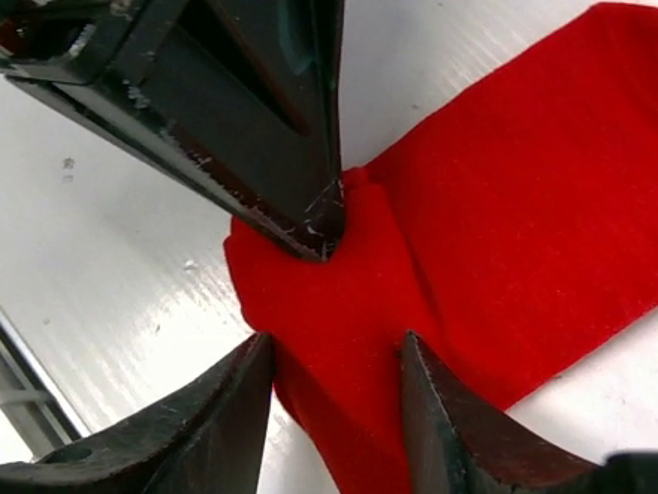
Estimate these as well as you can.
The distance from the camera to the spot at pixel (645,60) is 16.0 cm.
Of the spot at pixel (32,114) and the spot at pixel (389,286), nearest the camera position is the spot at pixel (389,286).
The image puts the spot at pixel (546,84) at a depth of 16.5 cm.
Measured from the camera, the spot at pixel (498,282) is 15.4 cm away.
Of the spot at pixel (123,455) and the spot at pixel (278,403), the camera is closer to the spot at pixel (123,455).
